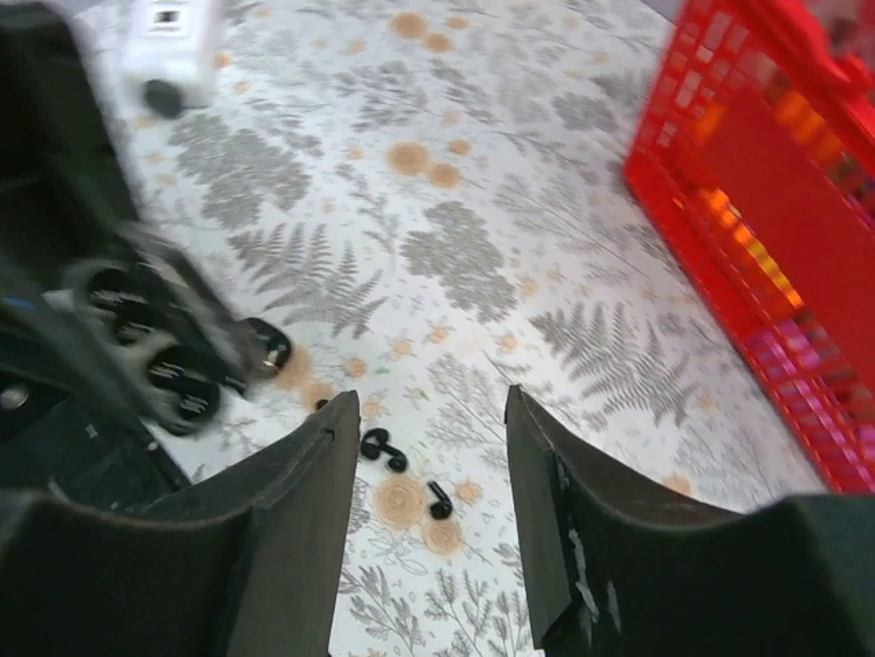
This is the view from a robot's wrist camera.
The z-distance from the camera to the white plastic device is 0.510 meters.
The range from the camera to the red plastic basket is 0.368 meters.
